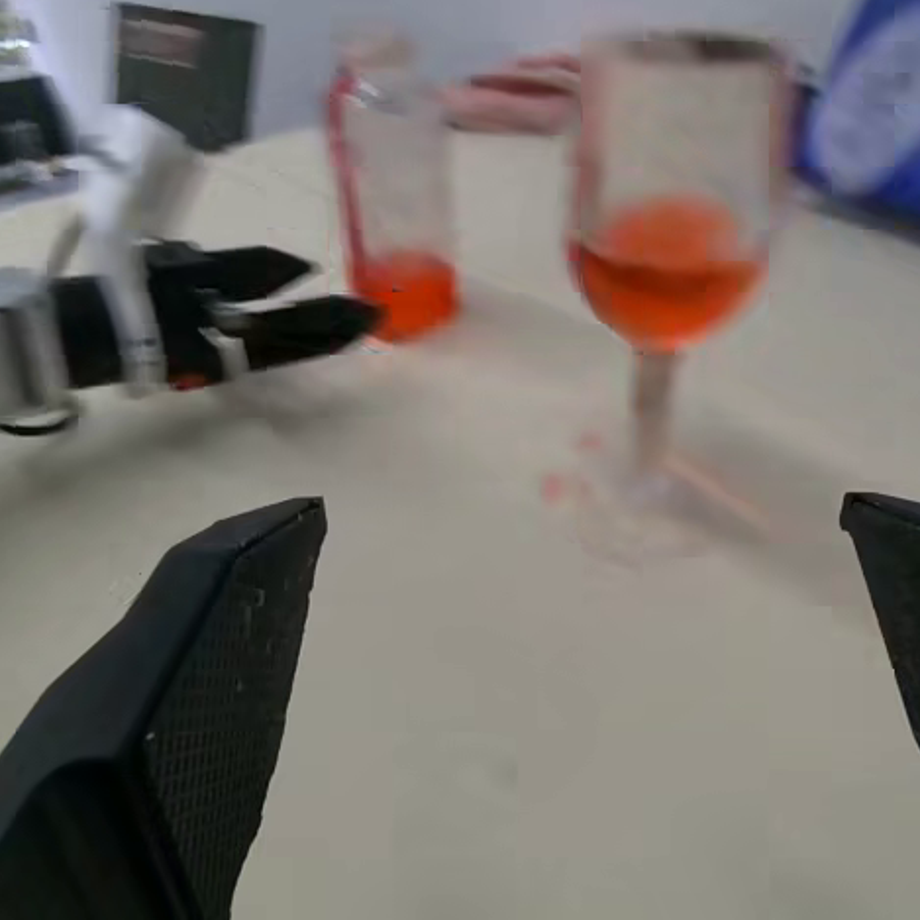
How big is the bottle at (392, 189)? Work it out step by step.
True size ≈ 15.3 cm
Opposite edges: (377, 33), (408, 338)
Size in pixels = √((408 - 377)² + (338 - 33)²) = 307 px
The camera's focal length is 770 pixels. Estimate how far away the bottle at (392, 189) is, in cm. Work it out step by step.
Depth = focal length × true size / size in pixels = 770 × 15.3 / 307 = 38.4 cm
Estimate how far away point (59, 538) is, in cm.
31.6
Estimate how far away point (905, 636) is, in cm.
8.9
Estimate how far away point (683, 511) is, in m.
0.32
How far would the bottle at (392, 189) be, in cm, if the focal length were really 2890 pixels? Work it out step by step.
Depth = focal length × true size / size in pixels = 2890 × 15.3 / 307 = 144.0 cm
